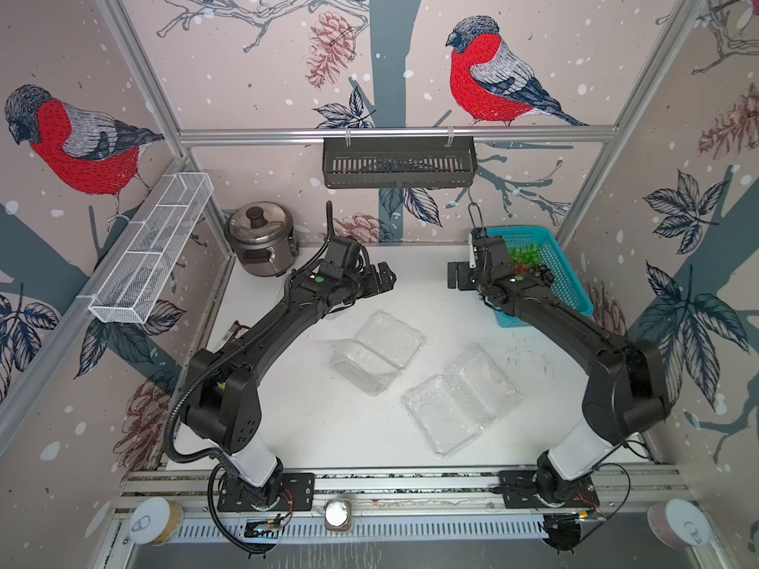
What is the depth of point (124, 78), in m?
0.794
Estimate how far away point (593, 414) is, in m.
0.495
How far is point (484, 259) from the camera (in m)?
0.692
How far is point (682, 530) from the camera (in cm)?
65.9
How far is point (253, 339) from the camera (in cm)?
49.9
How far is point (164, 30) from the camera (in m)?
0.783
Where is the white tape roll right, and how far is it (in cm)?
(675, 523), 66.6 cm
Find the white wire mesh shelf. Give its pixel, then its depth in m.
(130, 294), 0.710 m
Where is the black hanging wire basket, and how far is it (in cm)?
(359, 162), 108.6 cm
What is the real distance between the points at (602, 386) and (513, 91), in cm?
75.6
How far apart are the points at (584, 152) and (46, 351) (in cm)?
132.2
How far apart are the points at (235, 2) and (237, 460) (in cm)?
91.0
